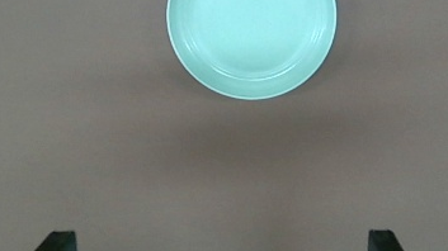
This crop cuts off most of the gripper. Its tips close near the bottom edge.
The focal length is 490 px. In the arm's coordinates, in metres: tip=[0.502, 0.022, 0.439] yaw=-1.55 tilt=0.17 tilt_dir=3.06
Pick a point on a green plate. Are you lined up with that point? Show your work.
Green plate: pixel (253, 4)
Where the gripper would land: (252, 15)
Gap right in the picture ≈ 0.000 m
Gap up in the picture ≈ 0.013 m
Picture right, in the arm's axes = (cos(yaw), sin(yaw)) = (cos(-1.55), sin(-1.55)) = (0.021, -1.000)
Picture up, in the arm's axes = (-sin(yaw), cos(yaw)) = (1.000, 0.021)
Move = gap right × picture right + gap up × picture up = 0.000 × (0.021, -1.000) + 0.013 × (1.000, 0.021) = (0.013, 0.000) m
New position = tip + move = (0.502, 0.022) + (0.013, 0.000) = (0.515, 0.022) m
Distance to move = √(0.013² + 0.000²) = 0.013 m
Lined up (within 0.02 m)? 0.013 < 0.02, so yes
